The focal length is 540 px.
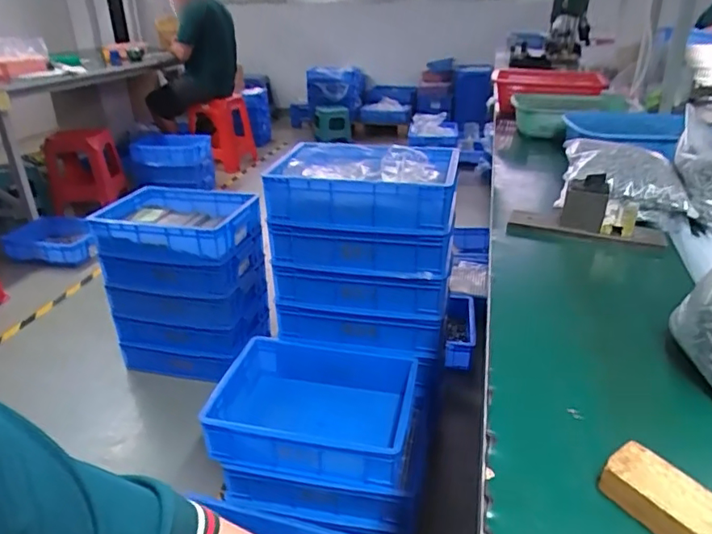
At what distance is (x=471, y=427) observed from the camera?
138.5 cm

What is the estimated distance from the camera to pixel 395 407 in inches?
49.77

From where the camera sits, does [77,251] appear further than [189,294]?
Yes

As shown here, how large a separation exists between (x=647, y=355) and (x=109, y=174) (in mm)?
2675

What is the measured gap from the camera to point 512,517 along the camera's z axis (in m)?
0.355

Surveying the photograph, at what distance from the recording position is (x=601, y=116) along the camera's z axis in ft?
3.762

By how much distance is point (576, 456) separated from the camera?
0.403 metres

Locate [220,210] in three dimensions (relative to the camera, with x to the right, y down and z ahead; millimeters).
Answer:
(-418, -173, 1661)

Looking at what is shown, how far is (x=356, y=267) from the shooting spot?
1.186 meters

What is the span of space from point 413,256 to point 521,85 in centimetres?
59.2

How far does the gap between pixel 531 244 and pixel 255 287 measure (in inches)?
42.21

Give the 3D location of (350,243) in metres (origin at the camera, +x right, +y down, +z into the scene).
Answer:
(-0.011, -0.052, 1.163)

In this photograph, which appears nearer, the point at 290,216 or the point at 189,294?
the point at 290,216

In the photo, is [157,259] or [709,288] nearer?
[709,288]

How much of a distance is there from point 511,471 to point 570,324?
0.327 metres

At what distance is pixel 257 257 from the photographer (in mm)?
1695

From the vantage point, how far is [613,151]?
0.804 meters

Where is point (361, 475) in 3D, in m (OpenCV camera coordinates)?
(0.010, 0.399, 1.028)

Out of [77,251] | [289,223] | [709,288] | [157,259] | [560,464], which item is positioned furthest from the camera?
[77,251]

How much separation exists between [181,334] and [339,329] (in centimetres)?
57.4

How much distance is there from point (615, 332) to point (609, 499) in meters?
0.307

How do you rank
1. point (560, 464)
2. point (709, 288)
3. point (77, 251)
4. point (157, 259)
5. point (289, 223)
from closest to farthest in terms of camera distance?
point (560, 464) < point (709, 288) < point (289, 223) < point (157, 259) < point (77, 251)

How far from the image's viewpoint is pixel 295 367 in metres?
1.300
